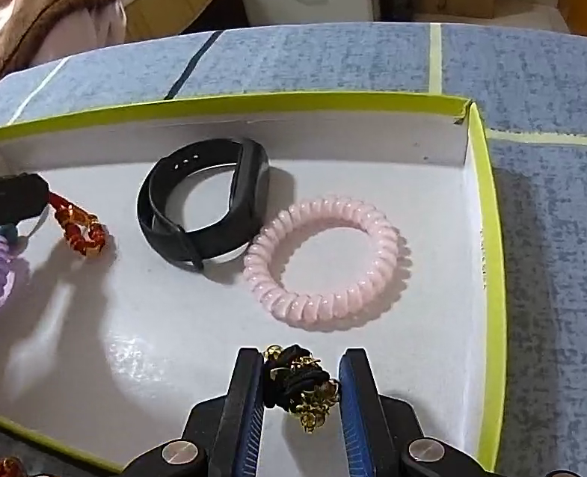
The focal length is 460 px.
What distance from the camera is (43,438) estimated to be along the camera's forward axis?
13.0 cm

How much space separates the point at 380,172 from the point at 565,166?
8.4cm

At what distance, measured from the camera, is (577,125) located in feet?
0.617

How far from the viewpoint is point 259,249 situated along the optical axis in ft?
0.538

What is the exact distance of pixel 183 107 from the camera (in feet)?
0.657

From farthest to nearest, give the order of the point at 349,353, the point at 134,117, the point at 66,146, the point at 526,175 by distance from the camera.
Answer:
1. the point at 66,146
2. the point at 134,117
3. the point at 526,175
4. the point at 349,353

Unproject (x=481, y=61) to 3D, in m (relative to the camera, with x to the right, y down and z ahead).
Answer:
(0.106, -0.101, 0.232)

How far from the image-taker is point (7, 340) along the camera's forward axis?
0.548ft

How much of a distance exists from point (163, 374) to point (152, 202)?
6.9 cm

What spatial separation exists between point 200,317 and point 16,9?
79.6 cm

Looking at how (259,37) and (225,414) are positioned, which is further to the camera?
(259,37)

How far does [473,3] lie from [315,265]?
146.6 centimetres

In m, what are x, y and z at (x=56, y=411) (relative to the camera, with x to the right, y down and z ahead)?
(-0.086, 0.062, 0.143)

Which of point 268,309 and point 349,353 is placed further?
point 268,309

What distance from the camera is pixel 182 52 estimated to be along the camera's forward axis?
11.90 inches

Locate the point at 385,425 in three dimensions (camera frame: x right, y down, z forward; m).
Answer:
(0.018, 0.036, 0.083)

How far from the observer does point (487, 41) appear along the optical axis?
0.808ft

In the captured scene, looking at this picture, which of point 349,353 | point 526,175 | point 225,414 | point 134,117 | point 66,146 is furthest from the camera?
point 66,146

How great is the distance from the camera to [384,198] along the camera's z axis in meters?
0.180

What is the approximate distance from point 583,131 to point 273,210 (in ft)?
0.501

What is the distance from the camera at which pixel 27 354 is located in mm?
161

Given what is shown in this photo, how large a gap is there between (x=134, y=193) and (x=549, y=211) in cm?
18.3
